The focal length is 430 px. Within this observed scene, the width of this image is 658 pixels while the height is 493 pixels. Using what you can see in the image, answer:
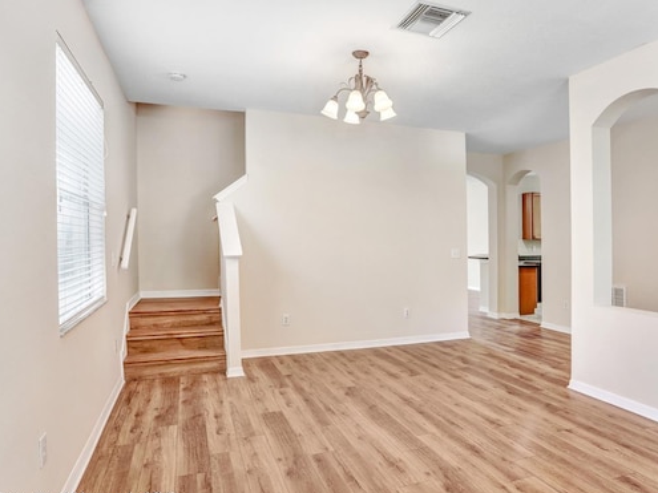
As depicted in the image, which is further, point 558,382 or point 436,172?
point 436,172

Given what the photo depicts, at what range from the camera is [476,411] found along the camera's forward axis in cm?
308

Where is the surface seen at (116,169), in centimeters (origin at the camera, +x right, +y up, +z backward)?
(-180, 66, -381)

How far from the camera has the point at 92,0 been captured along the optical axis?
2566mm

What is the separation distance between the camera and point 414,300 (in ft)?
17.4

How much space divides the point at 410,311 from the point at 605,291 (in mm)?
2392

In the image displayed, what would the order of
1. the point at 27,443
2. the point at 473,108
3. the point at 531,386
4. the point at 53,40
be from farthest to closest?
the point at 473,108
the point at 531,386
the point at 53,40
the point at 27,443

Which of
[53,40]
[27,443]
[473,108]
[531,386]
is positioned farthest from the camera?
[473,108]

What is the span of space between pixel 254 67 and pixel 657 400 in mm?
3858

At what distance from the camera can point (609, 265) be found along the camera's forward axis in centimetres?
326

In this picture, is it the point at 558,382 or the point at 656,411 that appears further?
the point at 558,382

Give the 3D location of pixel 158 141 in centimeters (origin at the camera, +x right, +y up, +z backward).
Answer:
(-207, 129, -544)

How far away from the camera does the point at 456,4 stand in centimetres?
243

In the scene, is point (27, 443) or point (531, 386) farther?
point (531, 386)

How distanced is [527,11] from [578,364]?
8.89ft

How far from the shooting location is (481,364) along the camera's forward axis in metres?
4.25

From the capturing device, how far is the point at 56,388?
6.80ft

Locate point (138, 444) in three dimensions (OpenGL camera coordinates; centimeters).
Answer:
(-116, -122, -276)

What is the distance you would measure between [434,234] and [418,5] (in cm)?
332

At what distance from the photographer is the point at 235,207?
4677 millimetres

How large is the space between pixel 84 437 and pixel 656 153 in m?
5.68

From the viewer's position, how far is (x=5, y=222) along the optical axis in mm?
1573

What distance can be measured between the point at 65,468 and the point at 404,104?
3.89 m
